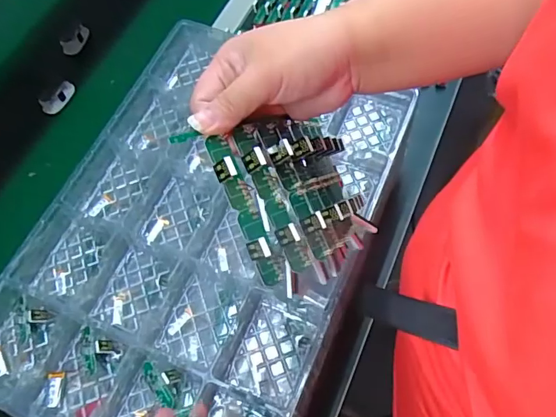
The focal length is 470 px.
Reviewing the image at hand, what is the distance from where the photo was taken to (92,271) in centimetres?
48.5

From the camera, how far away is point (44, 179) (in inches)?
26.20

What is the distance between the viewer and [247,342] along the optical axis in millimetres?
445

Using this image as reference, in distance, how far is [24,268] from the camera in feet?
1.55

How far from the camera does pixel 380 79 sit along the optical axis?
310 mm

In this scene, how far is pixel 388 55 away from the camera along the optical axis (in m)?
0.30

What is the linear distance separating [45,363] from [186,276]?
15.1 centimetres

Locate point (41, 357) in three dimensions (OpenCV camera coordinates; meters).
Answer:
(-0.227, 0.143, 0.450)

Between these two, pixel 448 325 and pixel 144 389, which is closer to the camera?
pixel 448 325

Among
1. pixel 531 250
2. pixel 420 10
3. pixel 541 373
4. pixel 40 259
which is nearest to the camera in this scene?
pixel 541 373

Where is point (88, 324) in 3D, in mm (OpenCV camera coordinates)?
(-182, 111, 450)

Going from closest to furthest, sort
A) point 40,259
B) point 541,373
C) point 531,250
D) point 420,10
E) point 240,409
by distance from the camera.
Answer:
point 541,373, point 531,250, point 420,10, point 240,409, point 40,259

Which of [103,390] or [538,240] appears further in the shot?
[103,390]

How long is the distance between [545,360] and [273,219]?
0.16 m

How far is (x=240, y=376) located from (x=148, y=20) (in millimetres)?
707

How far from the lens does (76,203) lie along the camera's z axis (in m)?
0.52

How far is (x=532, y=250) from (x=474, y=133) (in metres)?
1.04

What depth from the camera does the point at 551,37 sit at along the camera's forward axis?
0.22m

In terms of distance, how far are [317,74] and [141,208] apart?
29.6 centimetres

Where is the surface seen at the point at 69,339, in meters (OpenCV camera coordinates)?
(-0.201, 0.126, 0.451)

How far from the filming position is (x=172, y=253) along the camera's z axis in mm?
485

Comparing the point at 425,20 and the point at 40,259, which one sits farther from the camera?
the point at 40,259

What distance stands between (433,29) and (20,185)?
0.58m
